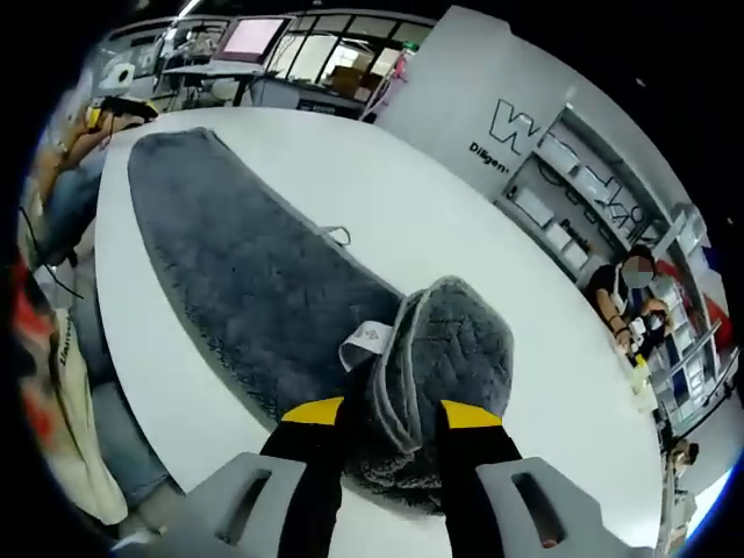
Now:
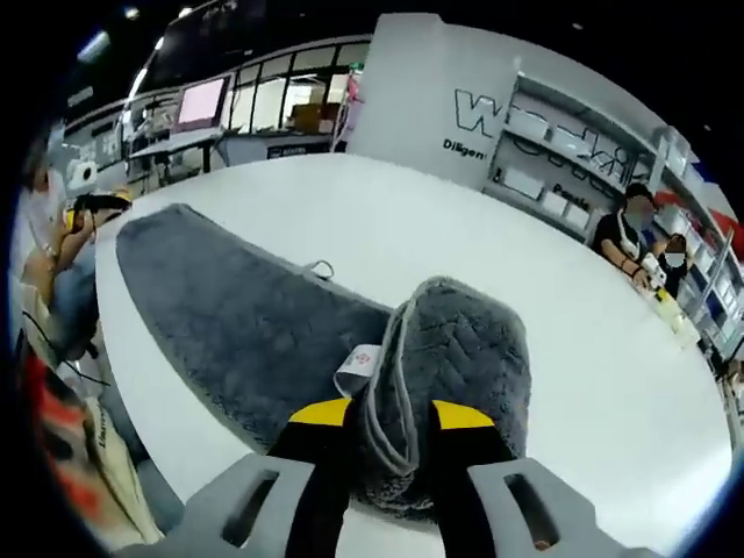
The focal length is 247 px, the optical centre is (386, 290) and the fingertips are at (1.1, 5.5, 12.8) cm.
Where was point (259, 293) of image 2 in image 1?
[276, 243]
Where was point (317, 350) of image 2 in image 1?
[326, 317]
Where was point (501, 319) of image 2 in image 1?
[498, 331]
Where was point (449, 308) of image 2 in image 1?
[457, 308]
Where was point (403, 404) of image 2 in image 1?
[408, 387]
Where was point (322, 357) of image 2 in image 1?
[330, 325]
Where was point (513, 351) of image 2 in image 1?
[501, 362]
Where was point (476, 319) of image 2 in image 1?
[478, 324]
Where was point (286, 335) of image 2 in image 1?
[299, 292]
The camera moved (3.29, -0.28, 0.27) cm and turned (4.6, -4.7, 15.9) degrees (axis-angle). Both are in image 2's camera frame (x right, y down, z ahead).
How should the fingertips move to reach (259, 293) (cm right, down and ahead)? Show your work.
Same point in image 1: (276, 243)
Lens distortion: too large to triangulate
Estimated depth: about 21.1 cm
Right of the camera: about -12.0 cm
Down from the camera: about 0.3 cm
Offset = (right, down, depth) - fingertips = (-12.0, 0.3, 21.1) - (1.1, 5.5, 12.8) = (-13.1, -5.2, 8.3) cm
Between the fingers? no
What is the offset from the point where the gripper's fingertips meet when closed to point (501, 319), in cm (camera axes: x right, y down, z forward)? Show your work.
Same point in image 1: (498, 331)
Lens distortion: too large to triangulate
Estimated depth: about 17.8 cm
Right of the camera: about 9.0 cm
Down from the camera: about 2.3 cm
Offset = (right, down, depth) - fingertips = (9.0, 2.3, 17.8) - (1.1, 5.5, 12.8) = (7.9, -3.2, 5.0) cm
Between the fingers? no
